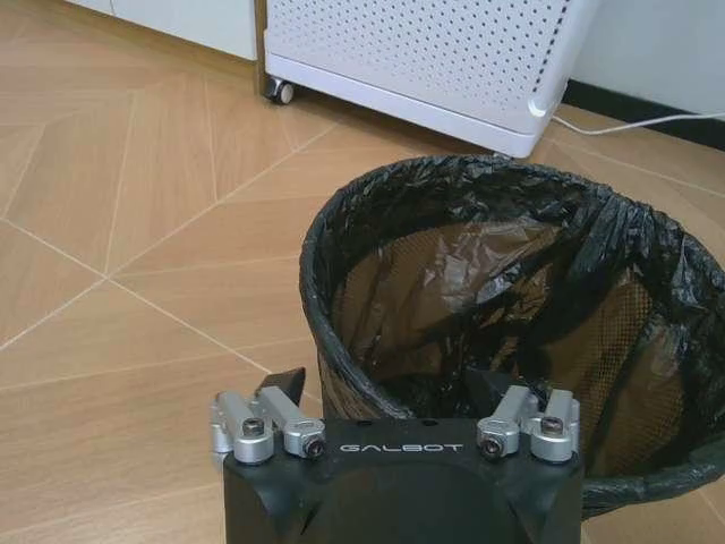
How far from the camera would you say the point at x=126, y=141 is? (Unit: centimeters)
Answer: I'd say 77.0 cm.
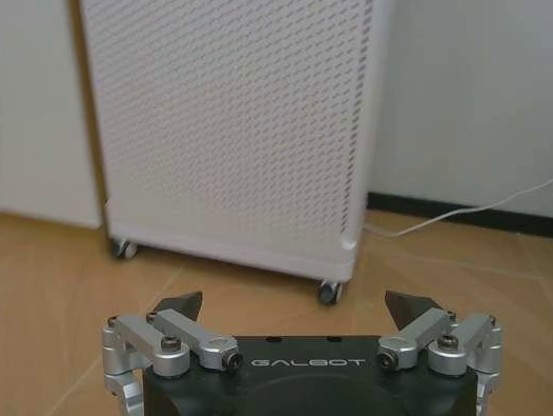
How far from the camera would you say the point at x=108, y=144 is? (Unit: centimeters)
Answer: I'd say 84.4 cm.
